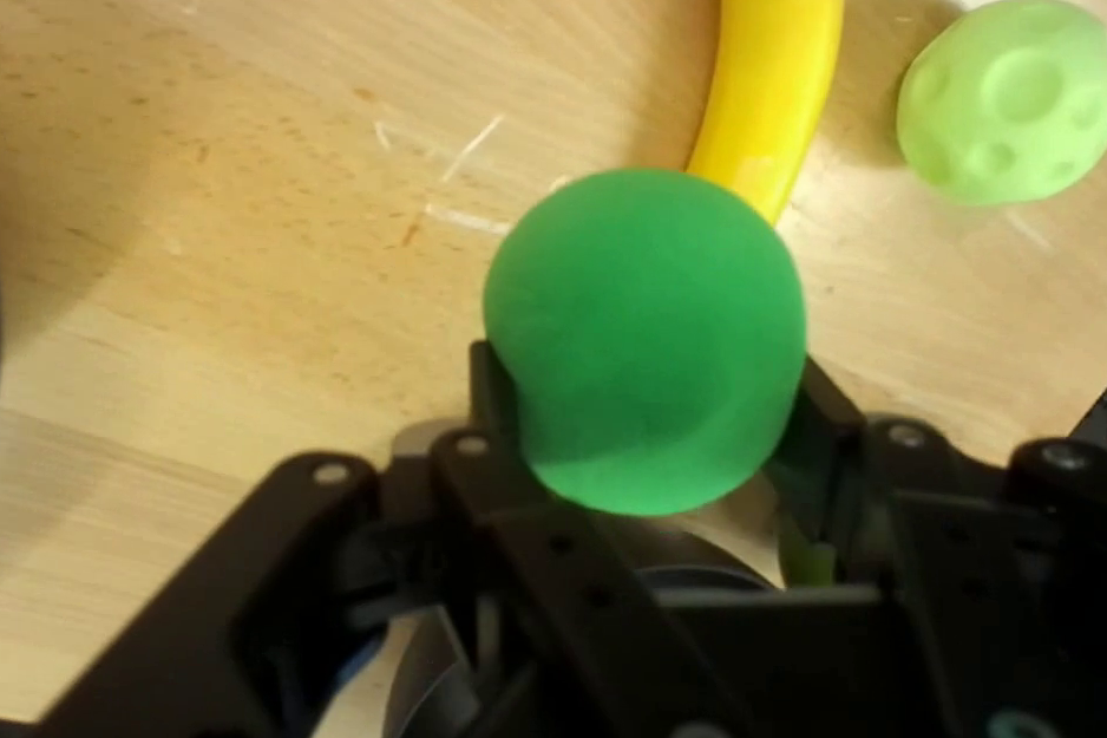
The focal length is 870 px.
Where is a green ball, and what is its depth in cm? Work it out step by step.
Location: (642, 298)
Endpoints: (603, 174), (701, 503)
Size in pixels = √((701 − 603)² + (503 − 174)²) = 343 px
Physical size ≈ 6.0 cm
Distance from the camera = focal length × physical size ÷ size in pixels = 870 × 6.0 ÷ 343 = 15.2 cm
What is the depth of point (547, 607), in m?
0.083
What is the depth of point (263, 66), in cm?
25.1
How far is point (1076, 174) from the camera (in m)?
0.273
